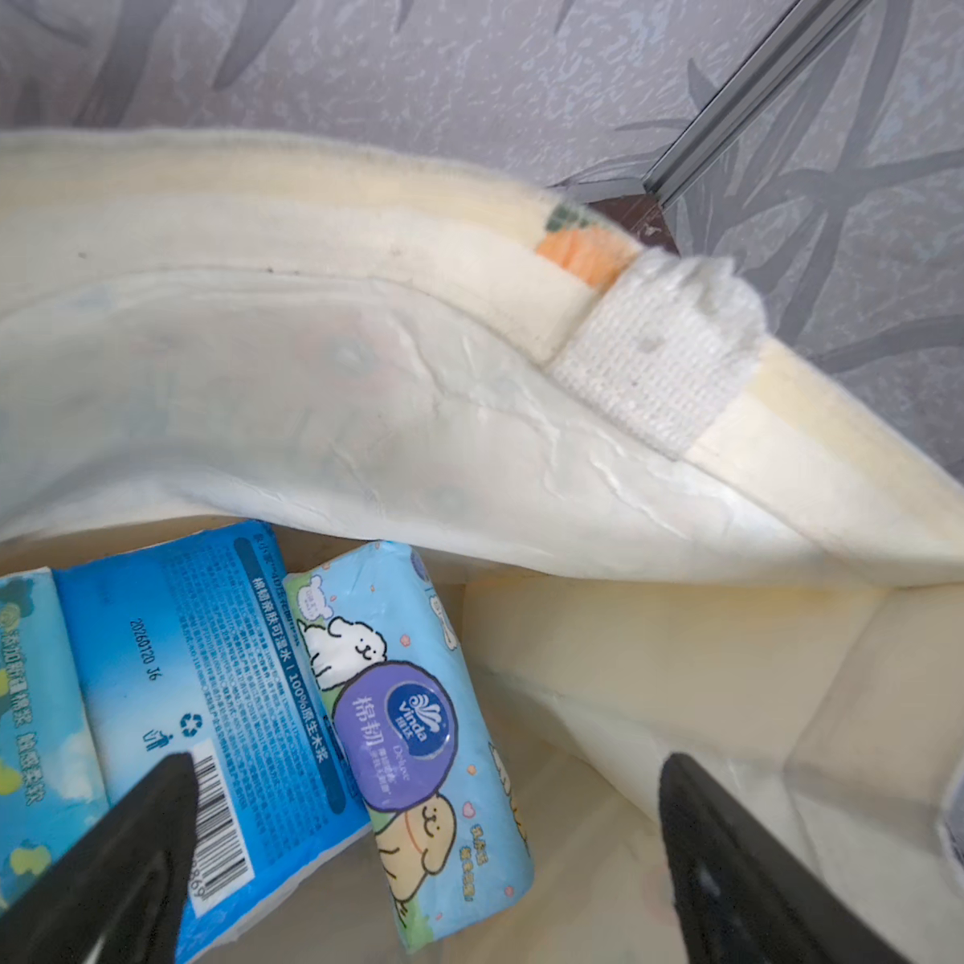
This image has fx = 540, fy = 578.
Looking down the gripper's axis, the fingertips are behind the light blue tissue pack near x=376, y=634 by 106 mm.
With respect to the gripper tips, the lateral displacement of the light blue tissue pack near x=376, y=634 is 23 mm left.
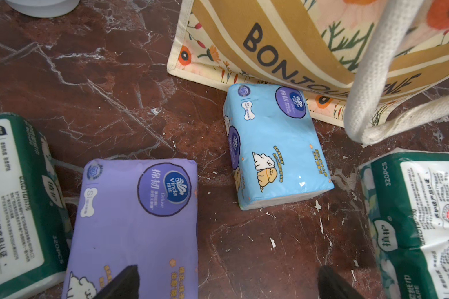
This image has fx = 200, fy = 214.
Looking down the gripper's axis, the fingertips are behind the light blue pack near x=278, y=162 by 123 mm.
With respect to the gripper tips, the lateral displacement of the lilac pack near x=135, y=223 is 75 mm left.
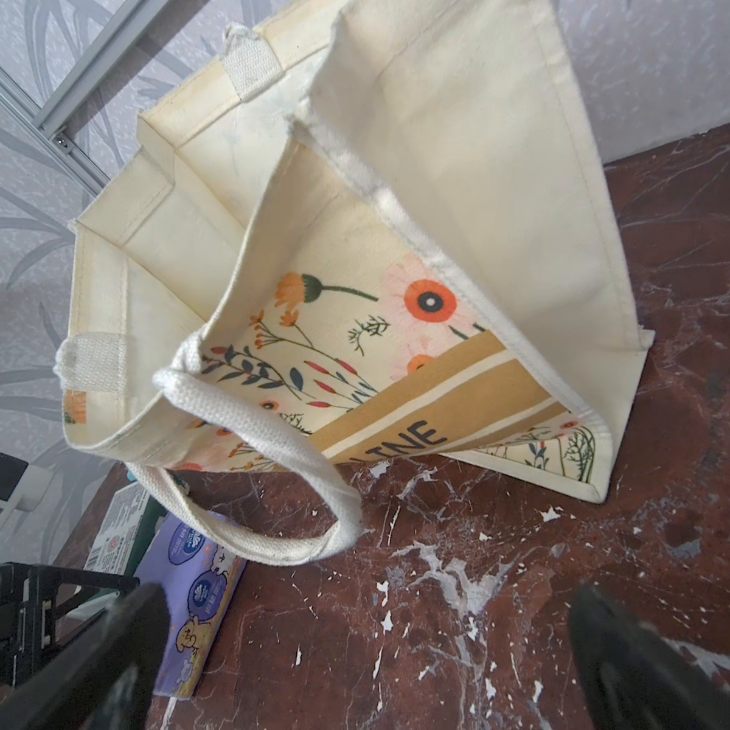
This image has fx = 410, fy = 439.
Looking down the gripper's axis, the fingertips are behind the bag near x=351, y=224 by 105 mm.
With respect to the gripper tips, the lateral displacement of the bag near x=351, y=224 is 6 mm left.
